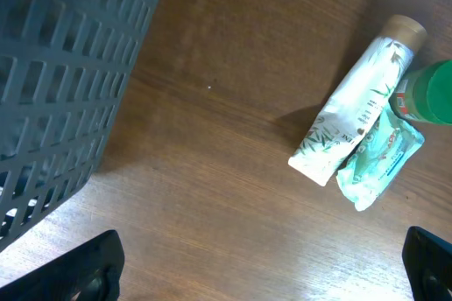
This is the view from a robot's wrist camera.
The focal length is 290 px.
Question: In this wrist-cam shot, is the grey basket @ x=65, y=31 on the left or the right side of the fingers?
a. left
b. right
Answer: a. left

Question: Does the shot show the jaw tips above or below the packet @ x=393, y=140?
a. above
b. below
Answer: b. below

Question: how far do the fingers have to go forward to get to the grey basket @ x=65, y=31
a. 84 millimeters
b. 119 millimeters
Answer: b. 119 millimeters

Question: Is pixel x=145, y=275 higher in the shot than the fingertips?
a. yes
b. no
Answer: b. no

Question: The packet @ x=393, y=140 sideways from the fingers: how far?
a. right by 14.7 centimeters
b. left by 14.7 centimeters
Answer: a. right by 14.7 centimeters

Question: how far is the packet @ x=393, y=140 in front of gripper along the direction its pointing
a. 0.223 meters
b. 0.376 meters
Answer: a. 0.223 meters

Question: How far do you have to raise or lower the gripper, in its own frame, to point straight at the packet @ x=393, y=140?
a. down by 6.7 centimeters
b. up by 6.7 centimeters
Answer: a. down by 6.7 centimeters

